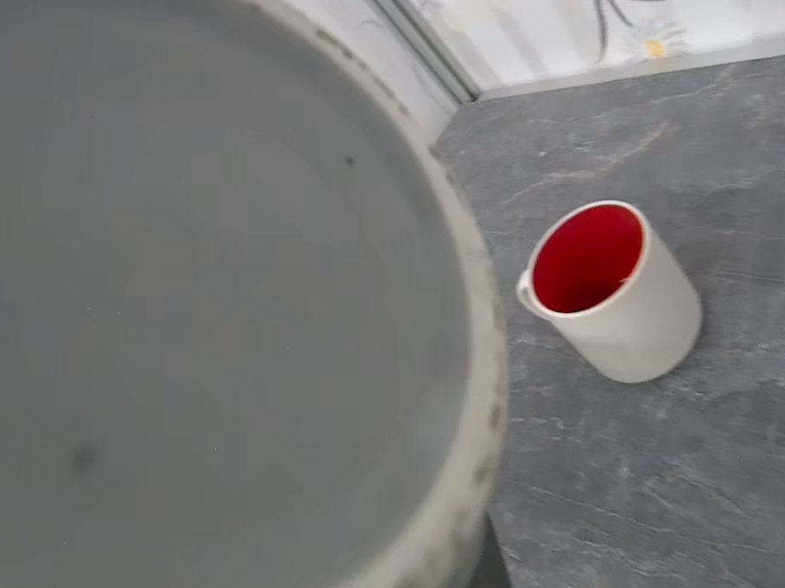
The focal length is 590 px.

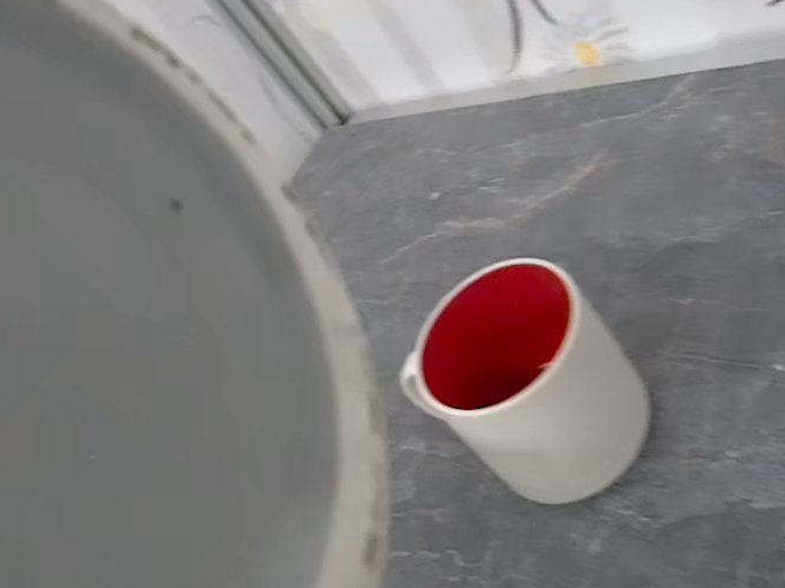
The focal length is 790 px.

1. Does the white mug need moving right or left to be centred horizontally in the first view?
Left.
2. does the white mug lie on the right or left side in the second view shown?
Right.
